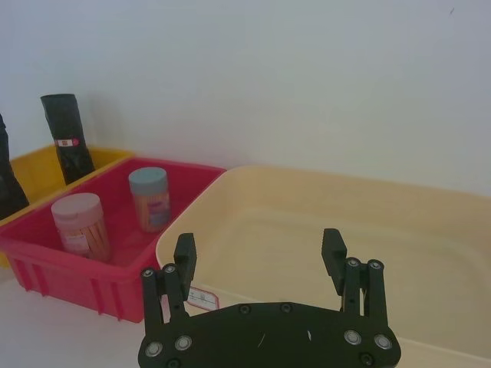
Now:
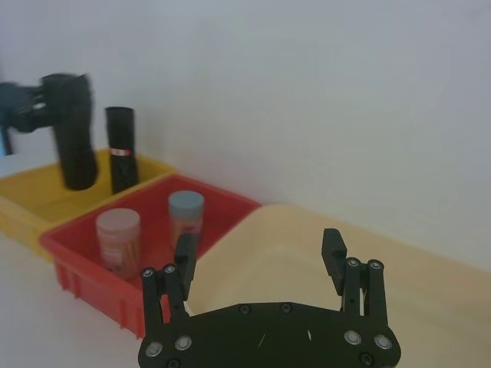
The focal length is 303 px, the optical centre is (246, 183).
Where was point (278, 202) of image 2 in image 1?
[243, 164]
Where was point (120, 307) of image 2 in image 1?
[94, 287]
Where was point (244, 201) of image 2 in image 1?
[208, 169]
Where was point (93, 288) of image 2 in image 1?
[60, 277]
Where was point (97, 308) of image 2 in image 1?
[70, 299]
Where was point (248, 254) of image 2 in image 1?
[222, 220]
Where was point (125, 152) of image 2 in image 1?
[73, 142]
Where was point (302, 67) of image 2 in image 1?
[243, 19]
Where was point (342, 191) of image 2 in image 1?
[303, 140]
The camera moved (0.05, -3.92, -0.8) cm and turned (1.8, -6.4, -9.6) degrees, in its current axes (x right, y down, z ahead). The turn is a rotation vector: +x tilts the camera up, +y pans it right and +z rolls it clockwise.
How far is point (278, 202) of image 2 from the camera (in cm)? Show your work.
Same point in image 1: (243, 164)
Lens distortion: small
Without the rotation = (243, 164) rotated by (-1.8, 6.4, 9.6) degrees = (279, 176)
Parallax in y = 176 - 202 = -26 px
Pixels from centre = 176 - 183 = -7 px
Depth = (focal length × move down - pixels from centre × move ahead) / parallax = (303 × (-3.92) - (-7) × (-0.8)) / (-26) = (-1187.76 - 5.6) / (-26) = -1193.36 / (-26) = 45.9 cm
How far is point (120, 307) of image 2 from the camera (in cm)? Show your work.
Same point in image 1: (94, 287)
Lens distortion: small
Without the rotation = (94, 287) rotated by (-1.8, 6.4, 9.6) degrees = (118, 269)
Parallax in y = 269 - 307 = -38 px
Pixels from centre = 269 - 183 = 86 px
Depth = (focal length × move down - pixels from centre × move ahead) / parallax = (303 × (-3.92) - 86 × (-0.8)) / (-38) = (-1187.76 - (-68.8)) / (-38) = -1118.96 / (-38) = 29.4 cm
